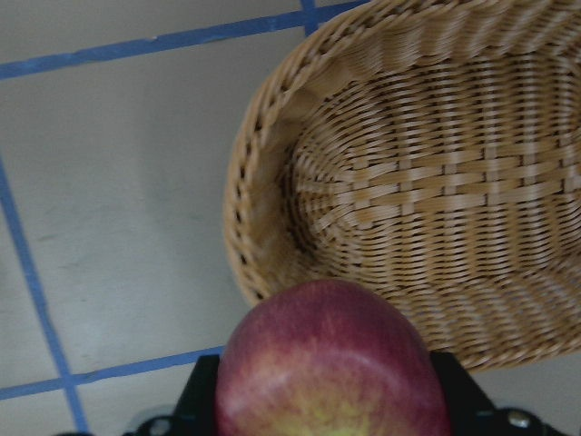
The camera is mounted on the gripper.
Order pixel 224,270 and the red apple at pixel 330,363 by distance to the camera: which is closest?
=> the red apple at pixel 330,363
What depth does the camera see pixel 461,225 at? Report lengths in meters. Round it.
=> approximately 0.32m
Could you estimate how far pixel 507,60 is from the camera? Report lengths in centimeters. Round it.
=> approximately 30cm
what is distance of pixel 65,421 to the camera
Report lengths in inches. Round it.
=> approximately 14in
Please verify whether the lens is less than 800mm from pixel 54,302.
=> yes
